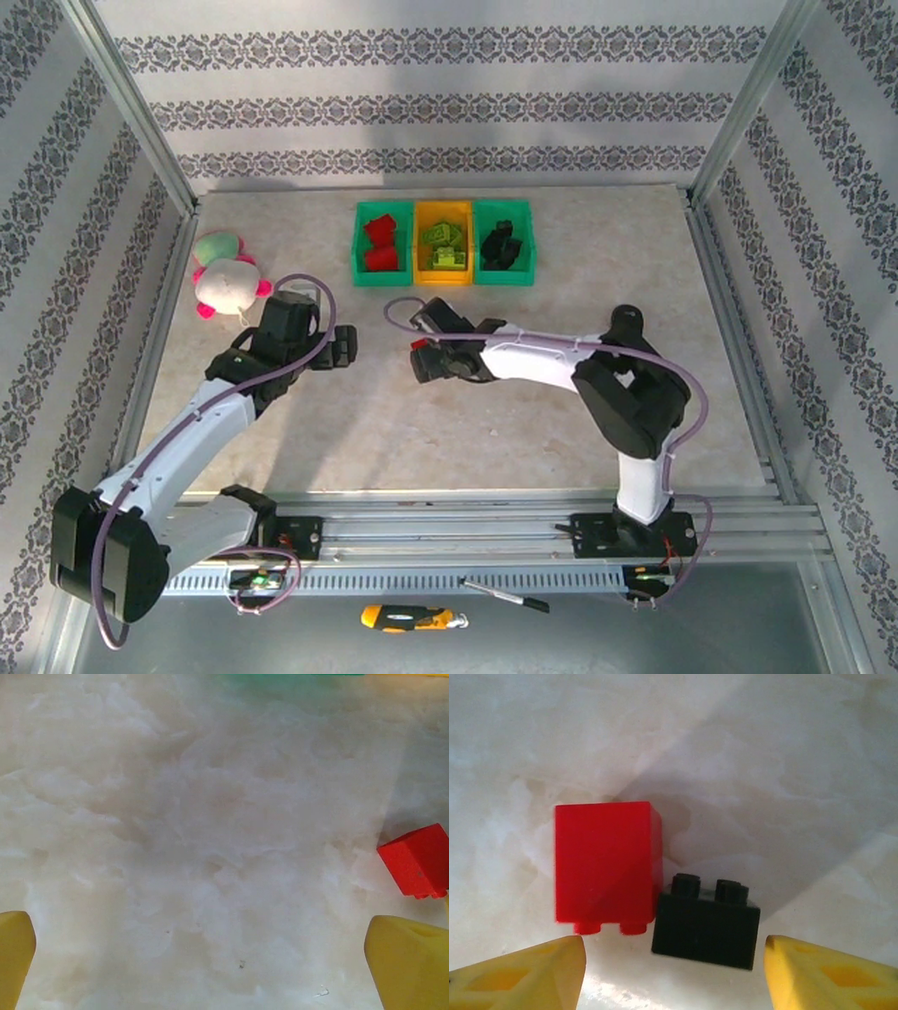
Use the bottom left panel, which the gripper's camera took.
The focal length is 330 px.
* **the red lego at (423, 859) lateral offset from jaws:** 14.8cm to the right
